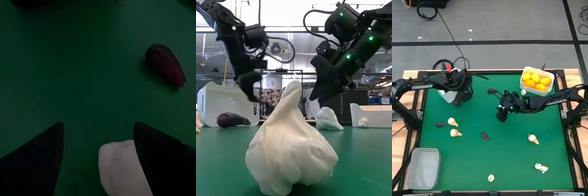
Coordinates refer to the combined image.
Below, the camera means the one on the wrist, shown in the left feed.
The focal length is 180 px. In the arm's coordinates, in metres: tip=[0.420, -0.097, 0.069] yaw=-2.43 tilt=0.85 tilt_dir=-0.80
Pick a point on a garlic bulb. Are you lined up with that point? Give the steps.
Garlic bulb: at (120, 169)
Where the gripper would land, going straight down: (100, 153)
Error right in the picture ≈ 0.016 m
Error up in the picture ≈ -0.019 m
Picture right, in the arm's axes = (cos(yaw), sin(yaw)) = (cos(-2.43), sin(-2.43)) = (-0.757, -0.653)
Picture up, in the arm's axes = (-sin(yaw), cos(yaw)) = (0.653, -0.757)
Move = error right * picture right + error up * picture up = 0.016 * (-0.757, -0.653) + (-0.019) * (0.653, -0.757) = (-0.025, 0.004) m
New position = tip + move = (0.420, -0.097) + (-0.025, 0.004) = (0.395, -0.093) m
Length of the move = sqrt((-0.025)^2 + 0.004^2) = 0.025 m
Lined up (within 0.02 m)? 0.025 >= 0.02, so no
